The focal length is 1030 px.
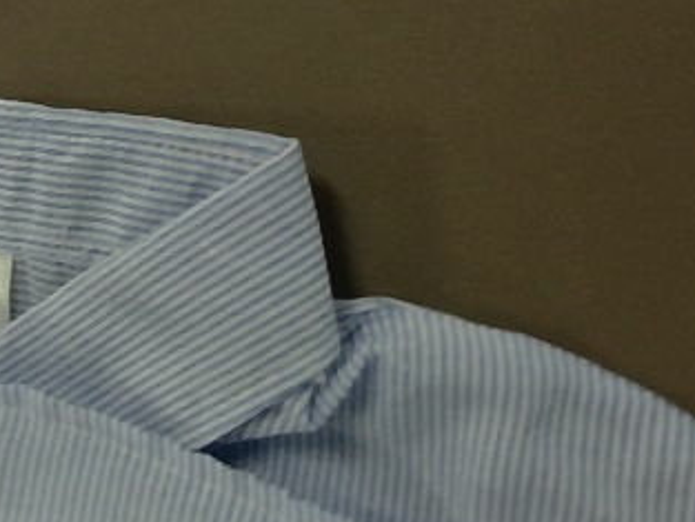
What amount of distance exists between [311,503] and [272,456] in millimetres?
14

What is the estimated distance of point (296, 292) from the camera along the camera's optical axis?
228 millimetres

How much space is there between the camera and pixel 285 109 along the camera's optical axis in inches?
9.12

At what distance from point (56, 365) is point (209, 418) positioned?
0.133 ft

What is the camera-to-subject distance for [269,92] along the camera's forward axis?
0.761 ft

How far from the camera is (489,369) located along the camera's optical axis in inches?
8.85

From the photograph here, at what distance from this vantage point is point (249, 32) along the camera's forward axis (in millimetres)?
231

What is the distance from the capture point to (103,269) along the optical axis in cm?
23.6

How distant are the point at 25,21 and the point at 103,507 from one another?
0.386 feet

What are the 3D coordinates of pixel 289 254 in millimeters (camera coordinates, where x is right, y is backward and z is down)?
(-13, -227, -1)

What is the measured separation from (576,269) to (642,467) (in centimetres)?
4.3

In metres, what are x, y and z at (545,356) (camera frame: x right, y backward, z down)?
(0.041, -0.223, 0.020)

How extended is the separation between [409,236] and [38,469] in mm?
104

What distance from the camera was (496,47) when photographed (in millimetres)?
221

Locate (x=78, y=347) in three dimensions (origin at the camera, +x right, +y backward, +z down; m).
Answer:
(-0.064, -0.241, 0.021)

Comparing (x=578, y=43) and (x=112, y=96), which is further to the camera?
(x=112, y=96)

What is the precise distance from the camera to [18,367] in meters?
0.245

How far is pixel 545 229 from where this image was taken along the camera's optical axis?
223 mm

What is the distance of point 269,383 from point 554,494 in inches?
2.55
